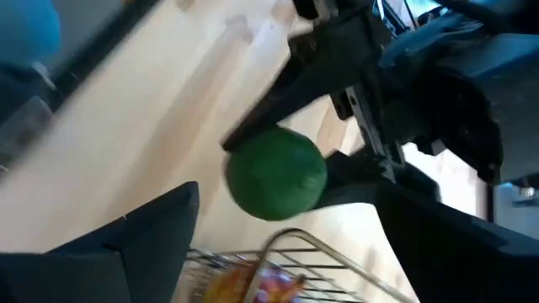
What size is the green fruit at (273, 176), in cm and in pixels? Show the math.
True span ≈ 4.9 cm
Opposite edges: (232, 197), (320, 153)
Apparent span = √((320 − 232)² + (197 − 153)²) = 98 px
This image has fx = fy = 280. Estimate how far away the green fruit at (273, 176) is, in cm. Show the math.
Distance from the camera = focal length × true span / apparent span = 280 × 4.9 / 98 = 14.0 cm
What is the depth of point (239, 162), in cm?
13.6
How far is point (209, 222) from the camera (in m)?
0.252
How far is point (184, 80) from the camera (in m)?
0.265
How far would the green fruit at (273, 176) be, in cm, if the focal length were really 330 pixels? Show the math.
Distance from the camera = focal length × true span / apparent span = 330 × 4.9 / 98 = 16.5 cm
